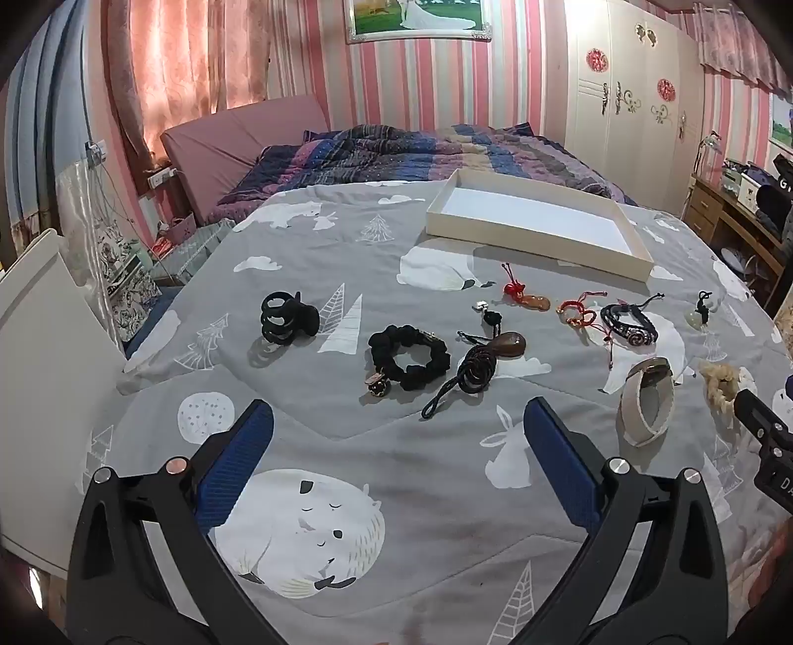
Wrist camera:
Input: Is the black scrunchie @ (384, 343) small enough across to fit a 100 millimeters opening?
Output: yes
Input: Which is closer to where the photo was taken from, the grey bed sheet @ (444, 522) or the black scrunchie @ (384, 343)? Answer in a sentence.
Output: It's the grey bed sheet.
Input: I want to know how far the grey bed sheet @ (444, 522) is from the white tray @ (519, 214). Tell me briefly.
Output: Roughly 457 millimeters in a straight line.
